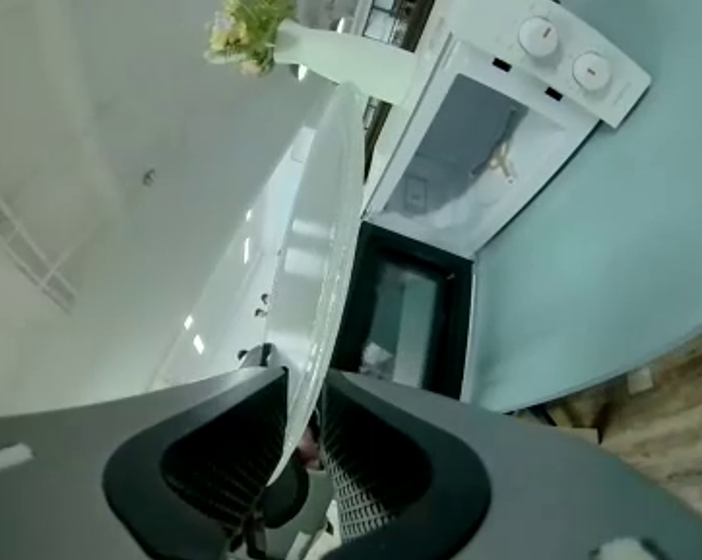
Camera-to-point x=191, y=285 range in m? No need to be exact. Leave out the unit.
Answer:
3.2
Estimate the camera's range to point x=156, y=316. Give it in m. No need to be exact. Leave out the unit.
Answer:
2.9
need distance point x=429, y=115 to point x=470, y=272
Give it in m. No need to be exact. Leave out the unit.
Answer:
0.3
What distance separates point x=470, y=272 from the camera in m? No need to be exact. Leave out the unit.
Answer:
0.5
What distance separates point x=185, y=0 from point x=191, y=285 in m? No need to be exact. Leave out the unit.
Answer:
3.3
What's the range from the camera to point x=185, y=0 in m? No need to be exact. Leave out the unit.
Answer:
1.9
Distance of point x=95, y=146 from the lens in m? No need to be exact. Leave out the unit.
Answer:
2.1
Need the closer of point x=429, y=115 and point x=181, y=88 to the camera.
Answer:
point x=429, y=115
